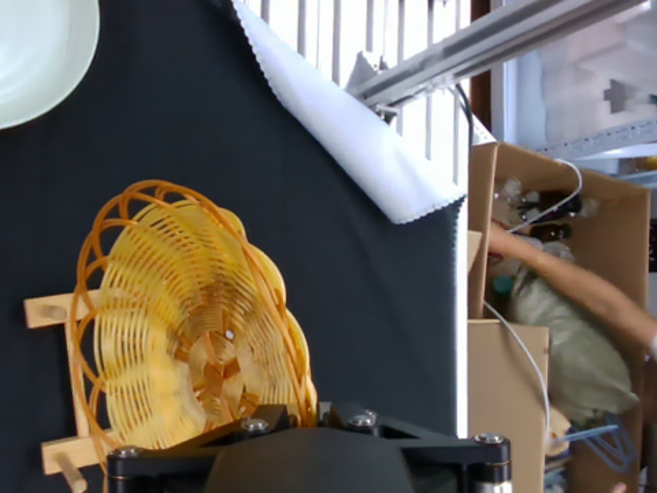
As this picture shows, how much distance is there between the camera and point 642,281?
1730 millimetres

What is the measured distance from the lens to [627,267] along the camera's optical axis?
177.9 cm

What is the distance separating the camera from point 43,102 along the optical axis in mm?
468

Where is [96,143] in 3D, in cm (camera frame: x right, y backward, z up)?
(-19.1, -50.6, 8.5)

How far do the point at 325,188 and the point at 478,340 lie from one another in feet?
2.823

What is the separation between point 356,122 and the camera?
0.598 meters

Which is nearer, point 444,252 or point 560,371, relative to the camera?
point 444,252

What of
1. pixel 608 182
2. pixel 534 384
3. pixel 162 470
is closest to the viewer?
pixel 162 470

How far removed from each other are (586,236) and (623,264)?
162mm

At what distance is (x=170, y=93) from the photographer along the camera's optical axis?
1.772 ft

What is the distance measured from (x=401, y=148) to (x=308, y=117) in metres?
0.100

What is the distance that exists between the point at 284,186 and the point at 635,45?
131.9 cm

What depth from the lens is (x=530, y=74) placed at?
6.059ft

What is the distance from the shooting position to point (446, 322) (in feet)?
2.235

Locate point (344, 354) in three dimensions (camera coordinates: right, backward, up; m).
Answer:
(0.016, -0.613, -0.107)

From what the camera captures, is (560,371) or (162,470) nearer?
(162,470)

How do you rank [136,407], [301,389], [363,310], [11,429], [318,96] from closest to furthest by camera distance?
[301,389] < [136,407] < [11,429] < [318,96] < [363,310]

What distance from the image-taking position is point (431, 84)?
570mm

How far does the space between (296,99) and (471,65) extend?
160 millimetres

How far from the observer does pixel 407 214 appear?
2.062 feet

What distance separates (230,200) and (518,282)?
1.314 m

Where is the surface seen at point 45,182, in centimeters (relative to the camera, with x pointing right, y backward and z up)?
(-22.3, -48.5, 5.0)

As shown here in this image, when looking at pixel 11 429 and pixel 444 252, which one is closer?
pixel 11 429
